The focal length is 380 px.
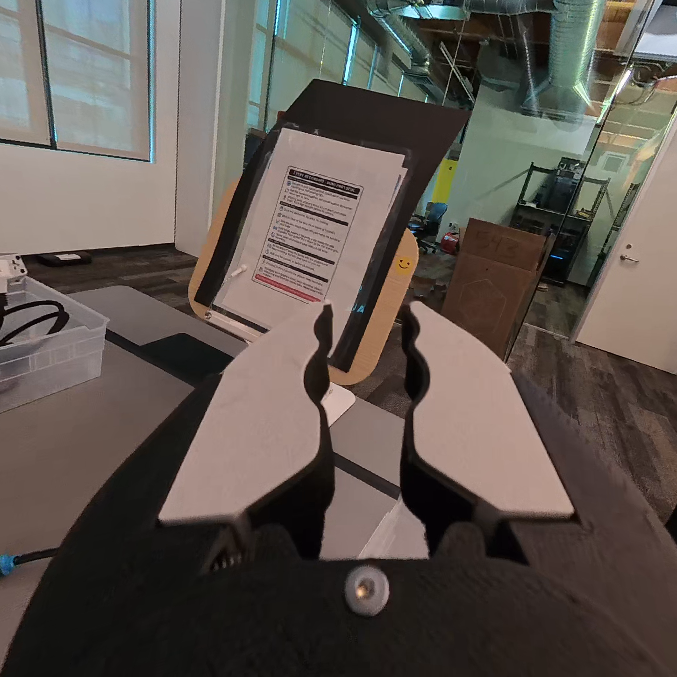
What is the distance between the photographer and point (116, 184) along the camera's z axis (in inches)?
122.65

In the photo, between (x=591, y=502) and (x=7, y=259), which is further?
(x=7, y=259)

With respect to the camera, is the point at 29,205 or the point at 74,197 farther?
the point at 74,197

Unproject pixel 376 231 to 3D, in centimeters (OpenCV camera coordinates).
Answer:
(5.5, -14.5, 50.1)

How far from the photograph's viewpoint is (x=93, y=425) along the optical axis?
0.548 meters

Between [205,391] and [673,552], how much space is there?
9.4cm

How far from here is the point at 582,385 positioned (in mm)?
2686

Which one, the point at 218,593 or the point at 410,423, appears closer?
the point at 218,593

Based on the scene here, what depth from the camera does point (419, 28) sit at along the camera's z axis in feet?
15.442

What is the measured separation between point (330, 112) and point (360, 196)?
0.198 meters

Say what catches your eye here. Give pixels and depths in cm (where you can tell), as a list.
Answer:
- clear bin (45, 360)
- document stand (312, 229): 54.2 cm
- grey table (45, 486): 45.5 cm

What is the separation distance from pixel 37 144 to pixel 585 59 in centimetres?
550.7

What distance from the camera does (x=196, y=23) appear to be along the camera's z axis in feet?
9.655

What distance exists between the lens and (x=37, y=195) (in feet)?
8.917

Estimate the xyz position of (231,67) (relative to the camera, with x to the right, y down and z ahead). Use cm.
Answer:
(-87.3, -229.7, 321.6)

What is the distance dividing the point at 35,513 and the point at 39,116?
316.5 centimetres

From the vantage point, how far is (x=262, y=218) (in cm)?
57.8

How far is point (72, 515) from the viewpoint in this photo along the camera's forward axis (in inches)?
16.97
